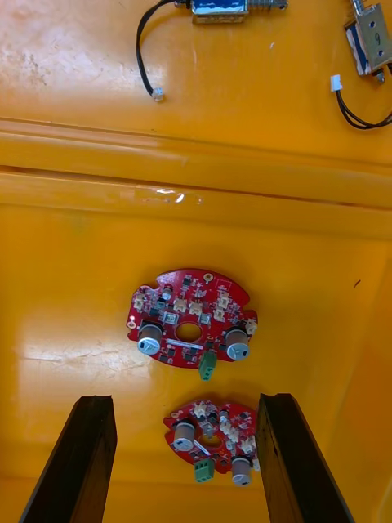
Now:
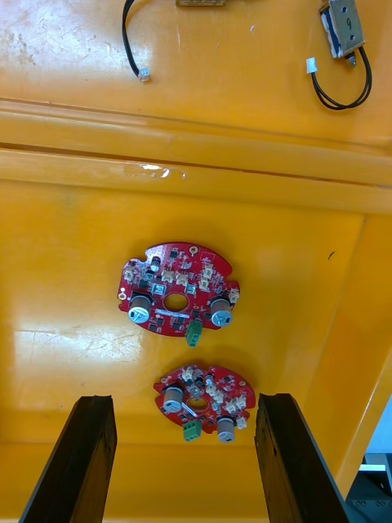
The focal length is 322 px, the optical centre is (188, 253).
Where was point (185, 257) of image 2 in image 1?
[199, 284]
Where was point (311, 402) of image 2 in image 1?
[335, 443]
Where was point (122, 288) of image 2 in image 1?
[132, 317]
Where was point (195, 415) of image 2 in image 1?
[208, 453]
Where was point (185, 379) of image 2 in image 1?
[198, 415]
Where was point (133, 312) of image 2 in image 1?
[143, 343]
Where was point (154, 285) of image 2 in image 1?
[166, 314]
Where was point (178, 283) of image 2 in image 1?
[191, 312]
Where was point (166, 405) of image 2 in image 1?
[176, 443]
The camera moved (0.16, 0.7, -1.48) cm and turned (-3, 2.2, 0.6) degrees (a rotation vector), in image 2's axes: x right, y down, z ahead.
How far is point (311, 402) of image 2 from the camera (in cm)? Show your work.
Same point in image 1: (335, 443)
Lens distortion: small
Corrected for the turn = (335, 443) rotated by (3, -2.2, -0.6) degrees = (318, 417)
Parallax in y = 417 - 402 = 15 px
Pixels from centre = 417 - 253 = 164 px
Depth = (focal length * move down - pixels from centre * move ahead) / parallax = (322 * 0.7 - 164 * (-1.48)) / 15 = (225.4 - (-242.72)) / 15 = 468.12 / 15 = 31.2 cm
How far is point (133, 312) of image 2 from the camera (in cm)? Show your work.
Same point in image 1: (143, 343)
Lens distortion: small
Corrected for the turn = (143, 343) rotated by (3, -2.2, -0.6) degrees = (132, 326)
Parallax in y = 326 - 312 = 14 px
Pixels from centre = 326 - 253 = 73 px
Depth = (focal length * move down - pixels from centre * move ahead) / parallax = (322 * 0.7 - 73 * (-1.48)) / 14 = (225.4 - (-108.04)) / 14 = 333.44 / 14 = 23.8 cm
